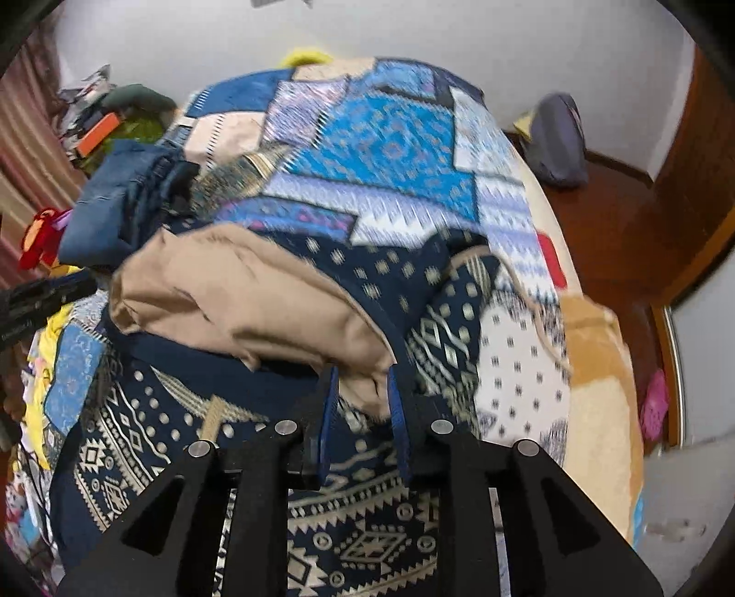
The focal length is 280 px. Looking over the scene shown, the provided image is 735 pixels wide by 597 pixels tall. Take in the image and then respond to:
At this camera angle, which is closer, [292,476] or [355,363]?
[292,476]

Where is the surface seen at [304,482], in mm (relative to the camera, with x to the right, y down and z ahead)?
(-14, 47, 63)

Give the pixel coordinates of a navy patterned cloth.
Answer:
[152, 432]

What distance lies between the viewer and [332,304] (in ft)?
0.537

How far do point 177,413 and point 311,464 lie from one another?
18.2 cm

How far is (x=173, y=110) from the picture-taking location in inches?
44.59

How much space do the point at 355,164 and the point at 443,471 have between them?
35.7 centimetres

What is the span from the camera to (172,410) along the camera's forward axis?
0.598 ft

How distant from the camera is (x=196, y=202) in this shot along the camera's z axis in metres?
0.391

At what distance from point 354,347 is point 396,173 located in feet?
0.947

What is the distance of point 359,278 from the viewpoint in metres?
0.227

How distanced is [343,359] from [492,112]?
4.875 ft

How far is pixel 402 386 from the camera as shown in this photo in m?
0.097

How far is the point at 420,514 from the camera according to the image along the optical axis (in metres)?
0.153

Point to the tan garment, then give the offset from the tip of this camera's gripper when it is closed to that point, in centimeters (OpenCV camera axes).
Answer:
(257, 294), offset (-6.0, -4.2, 2.9)

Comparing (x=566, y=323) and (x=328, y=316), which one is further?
(x=566, y=323)

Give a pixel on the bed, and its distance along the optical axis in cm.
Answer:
(597, 349), 20.1 cm

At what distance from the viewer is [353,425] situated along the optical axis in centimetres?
17.8

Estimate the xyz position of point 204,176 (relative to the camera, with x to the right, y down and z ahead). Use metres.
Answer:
(-0.264, -0.219, 0.398)

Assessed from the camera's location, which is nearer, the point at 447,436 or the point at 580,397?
the point at 447,436
